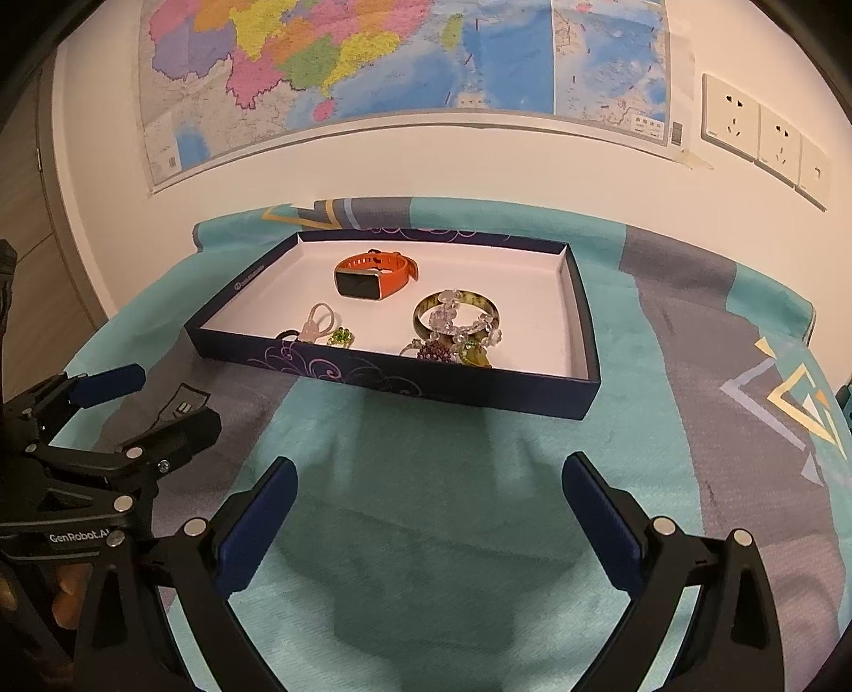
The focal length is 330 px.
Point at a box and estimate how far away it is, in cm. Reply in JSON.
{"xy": [548, 309], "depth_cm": 25.1}
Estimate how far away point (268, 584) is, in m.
0.112
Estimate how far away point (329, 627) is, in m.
0.100
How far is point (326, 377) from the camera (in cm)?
20.0
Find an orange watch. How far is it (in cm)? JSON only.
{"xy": [374, 274], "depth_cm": 25.0}
